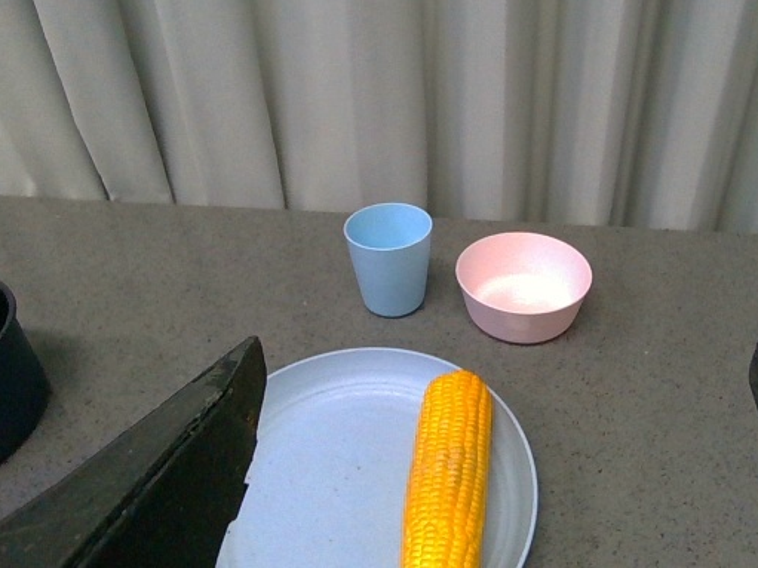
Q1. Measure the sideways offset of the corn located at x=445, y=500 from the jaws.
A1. left by 1.0 cm

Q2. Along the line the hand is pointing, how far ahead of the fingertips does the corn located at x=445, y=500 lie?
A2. 12.9 cm

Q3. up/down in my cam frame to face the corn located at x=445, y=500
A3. down

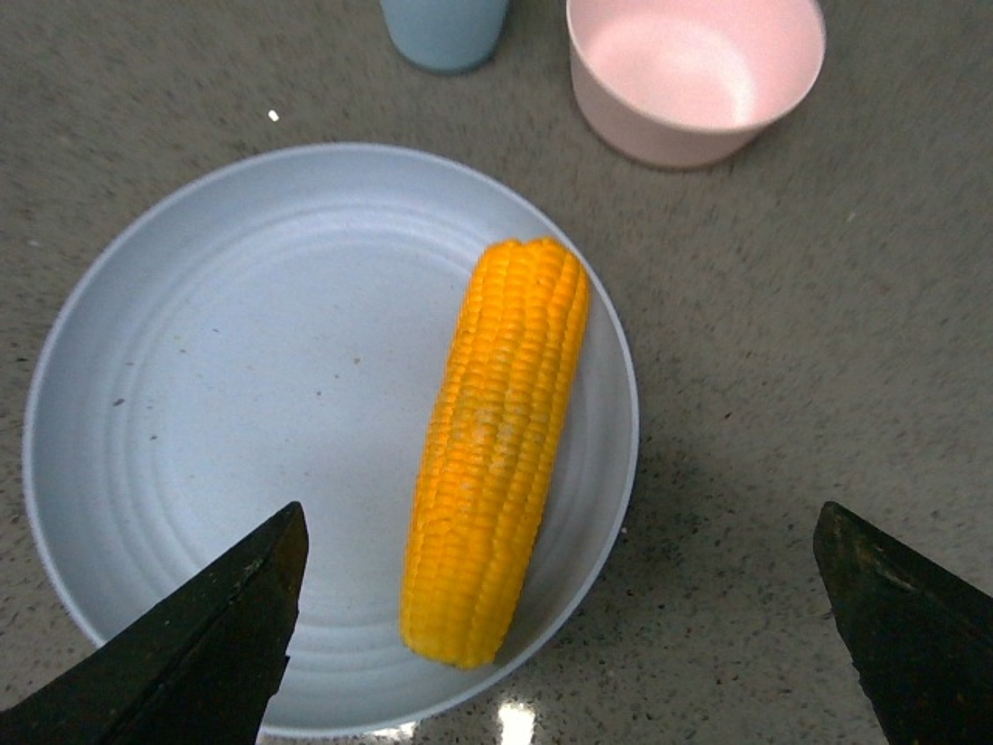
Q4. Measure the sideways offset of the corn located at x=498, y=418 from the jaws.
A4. left by 0.8 cm

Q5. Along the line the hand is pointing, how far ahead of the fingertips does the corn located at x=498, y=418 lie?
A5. 9.8 cm

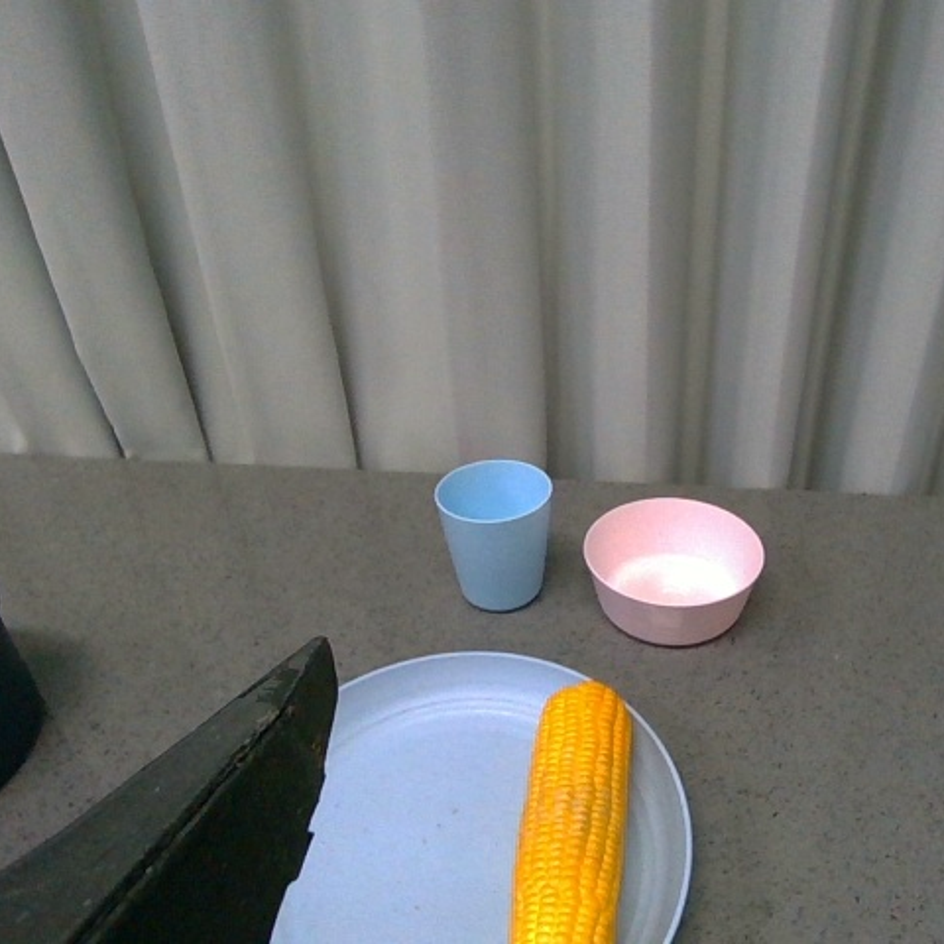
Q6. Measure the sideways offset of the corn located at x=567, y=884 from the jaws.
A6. left by 1.3 cm

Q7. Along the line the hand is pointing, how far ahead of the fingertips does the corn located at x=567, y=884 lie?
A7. 11.7 cm

